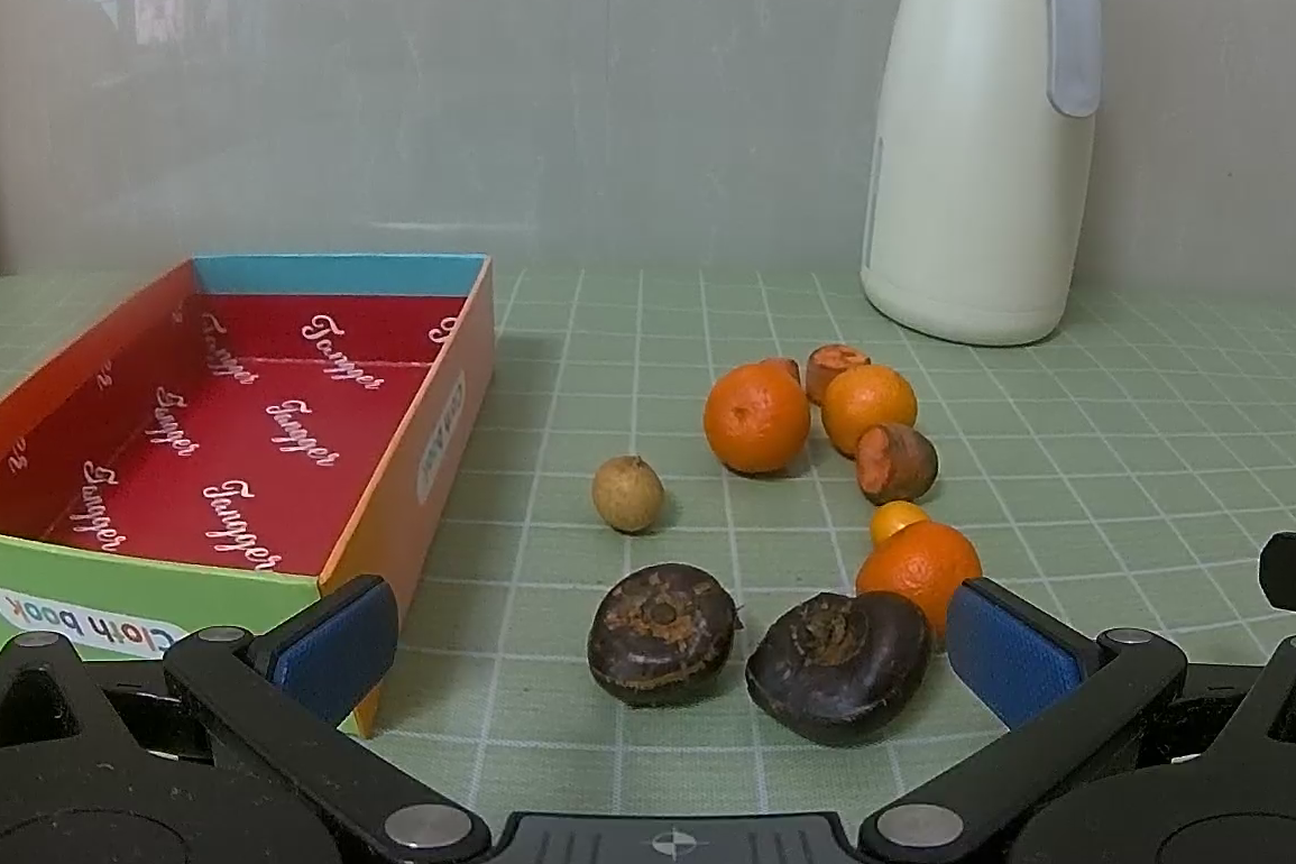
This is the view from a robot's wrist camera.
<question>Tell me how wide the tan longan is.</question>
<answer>2.4 centimetres</answer>
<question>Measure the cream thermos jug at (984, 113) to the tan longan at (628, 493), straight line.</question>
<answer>27.1 centimetres</answer>
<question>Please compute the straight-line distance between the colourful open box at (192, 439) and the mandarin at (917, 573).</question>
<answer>29.9 centimetres</answer>
